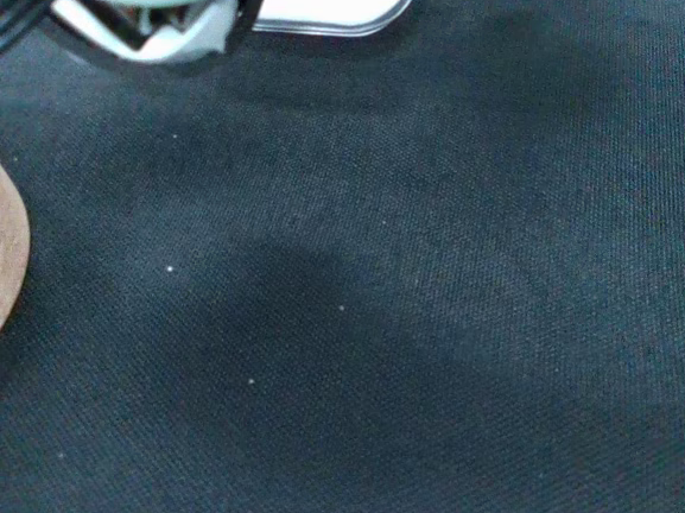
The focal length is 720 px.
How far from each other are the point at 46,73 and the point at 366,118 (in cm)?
7.7

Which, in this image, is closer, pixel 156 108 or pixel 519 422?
pixel 519 422

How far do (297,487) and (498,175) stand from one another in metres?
0.068

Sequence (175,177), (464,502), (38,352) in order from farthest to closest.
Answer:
(175,177), (38,352), (464,502)

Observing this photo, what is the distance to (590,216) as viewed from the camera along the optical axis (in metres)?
0.128

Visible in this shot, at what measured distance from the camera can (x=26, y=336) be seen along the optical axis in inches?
4.88

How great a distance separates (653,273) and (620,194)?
1.8 cm

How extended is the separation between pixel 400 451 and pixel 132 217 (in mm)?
69

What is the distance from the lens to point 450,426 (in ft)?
0.349

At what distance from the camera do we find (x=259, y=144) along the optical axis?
5.81 inches

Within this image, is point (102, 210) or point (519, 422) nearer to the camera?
point (519, 422)

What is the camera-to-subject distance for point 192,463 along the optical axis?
4.21 inches

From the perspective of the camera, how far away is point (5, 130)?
0.158 m

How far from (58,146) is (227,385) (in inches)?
2.80

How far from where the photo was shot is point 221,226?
5.32 inches

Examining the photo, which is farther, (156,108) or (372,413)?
(156,108)

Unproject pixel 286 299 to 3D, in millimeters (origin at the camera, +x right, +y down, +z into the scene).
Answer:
(-10, 7, 123)

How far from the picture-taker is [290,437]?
10.8cm

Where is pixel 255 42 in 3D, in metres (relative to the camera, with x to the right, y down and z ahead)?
(-0.020, -0.049, 0.168)

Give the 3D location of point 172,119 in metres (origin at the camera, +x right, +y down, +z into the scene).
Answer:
(-0.036, -0.029, 0.155)

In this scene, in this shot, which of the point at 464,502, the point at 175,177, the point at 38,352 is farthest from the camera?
the point at 175,177

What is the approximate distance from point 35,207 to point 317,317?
0.207 ft

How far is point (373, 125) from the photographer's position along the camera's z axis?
148 mm
